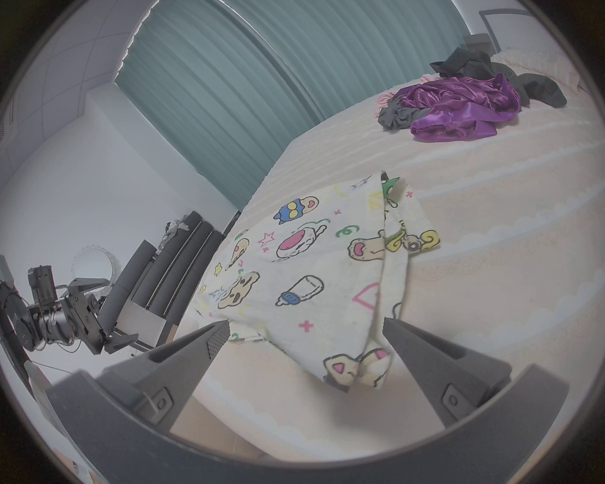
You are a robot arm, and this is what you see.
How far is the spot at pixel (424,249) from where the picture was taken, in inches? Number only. 4.6
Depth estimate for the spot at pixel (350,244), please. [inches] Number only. 5.2
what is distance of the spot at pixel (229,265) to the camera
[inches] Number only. 8.1
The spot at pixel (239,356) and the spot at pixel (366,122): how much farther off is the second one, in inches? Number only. 11.1
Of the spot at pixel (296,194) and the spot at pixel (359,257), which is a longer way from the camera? spot at pixel (296,194)
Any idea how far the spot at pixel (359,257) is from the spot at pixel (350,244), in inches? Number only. 0.6
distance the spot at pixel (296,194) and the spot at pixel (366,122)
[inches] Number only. 14.7
